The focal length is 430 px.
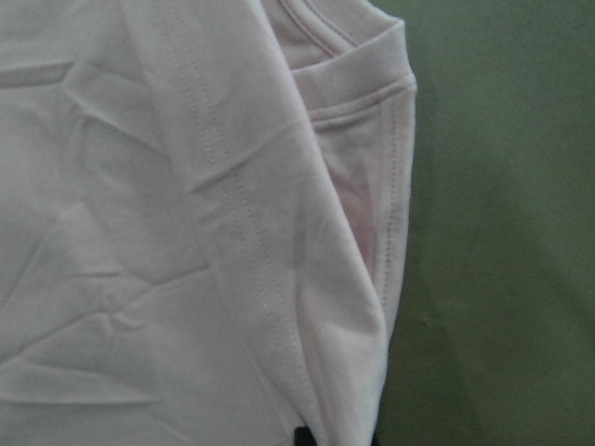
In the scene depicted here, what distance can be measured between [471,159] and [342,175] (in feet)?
0.150

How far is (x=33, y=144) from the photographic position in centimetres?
16.5

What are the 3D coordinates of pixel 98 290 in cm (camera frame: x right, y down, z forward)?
(-7.5, 2.6, 16.0)

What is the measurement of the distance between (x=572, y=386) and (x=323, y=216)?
10.3cm

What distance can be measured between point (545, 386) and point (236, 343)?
0.356 ft

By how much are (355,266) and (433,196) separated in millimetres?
38

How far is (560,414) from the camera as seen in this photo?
147mm

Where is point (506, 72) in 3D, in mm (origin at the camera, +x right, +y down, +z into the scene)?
(73, -52, 151)

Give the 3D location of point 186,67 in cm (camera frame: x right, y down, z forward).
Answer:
(-4.1, -5.7, 15.8)

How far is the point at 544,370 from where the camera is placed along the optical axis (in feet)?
0.484

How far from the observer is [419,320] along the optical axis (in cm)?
15.2

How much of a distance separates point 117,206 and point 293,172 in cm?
6.8

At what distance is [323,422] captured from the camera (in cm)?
14.0

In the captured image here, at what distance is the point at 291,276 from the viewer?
0.488ft

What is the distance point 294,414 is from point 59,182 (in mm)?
122

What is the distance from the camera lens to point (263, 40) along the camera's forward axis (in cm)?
15.3

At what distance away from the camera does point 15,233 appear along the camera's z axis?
0.164m

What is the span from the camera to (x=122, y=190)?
0.161 meters
